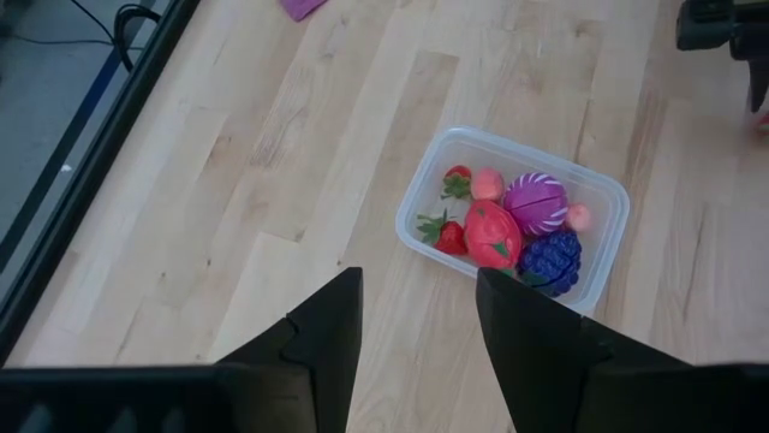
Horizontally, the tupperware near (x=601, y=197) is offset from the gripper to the right.
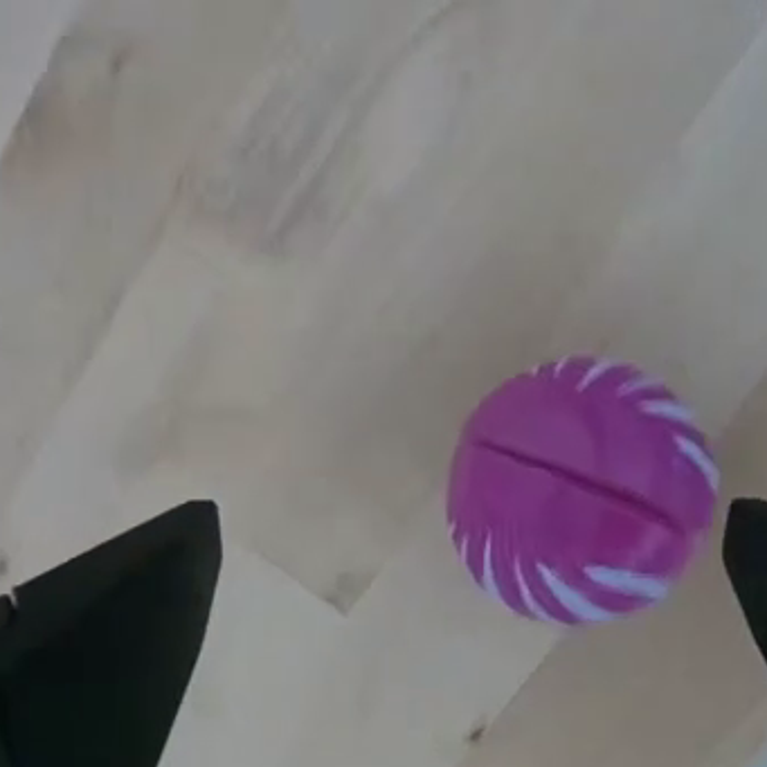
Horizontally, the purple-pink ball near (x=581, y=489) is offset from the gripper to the right.
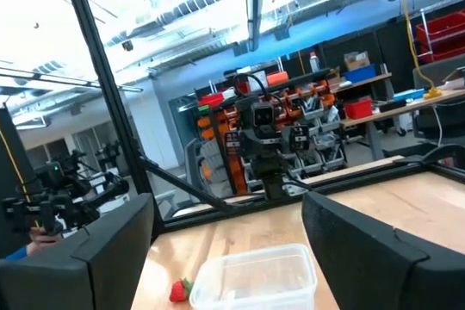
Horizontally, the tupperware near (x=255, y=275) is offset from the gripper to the right.
